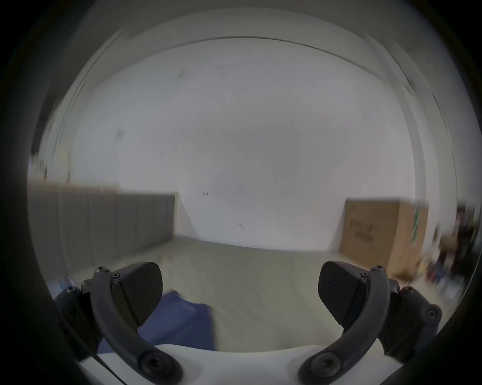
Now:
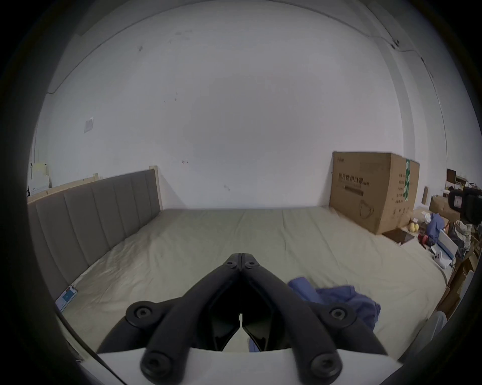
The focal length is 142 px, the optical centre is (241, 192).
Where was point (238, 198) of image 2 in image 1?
[251, 237]
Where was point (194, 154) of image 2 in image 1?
[215, 189]
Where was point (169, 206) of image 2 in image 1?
[182, 233]
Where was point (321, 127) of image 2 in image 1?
[336, 174]
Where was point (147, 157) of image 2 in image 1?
[170, 183]
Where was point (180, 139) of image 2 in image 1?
[204, 173]
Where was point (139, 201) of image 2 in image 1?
[156, 222]
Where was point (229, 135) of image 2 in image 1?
[250, 176]
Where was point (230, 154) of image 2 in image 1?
[248, 194]
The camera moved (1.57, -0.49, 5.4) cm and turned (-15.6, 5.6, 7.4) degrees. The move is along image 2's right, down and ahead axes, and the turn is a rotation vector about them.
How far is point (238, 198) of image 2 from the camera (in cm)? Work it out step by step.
In image 1: (251, 237)
Lens distortion: small
Without the rotation = (251, 237) rotated by (15.6, -5.6, -7.4) degrees = (240, 196)
Disparity in x = 240 - 238 = 2 px, too small to triangulate
Depth by eye: about 113.7 cm
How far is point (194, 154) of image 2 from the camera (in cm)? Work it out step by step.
In image 1: (215, 189)
Lens distortion: small
Without the rotation = (215, 189) rotated by (15.6, -5.6, -7.4) degrees = (196, 153)
Disparity in x = 196 - 194 = 2 px, too small to triangulate
Depth by eye: about 105.0 cm
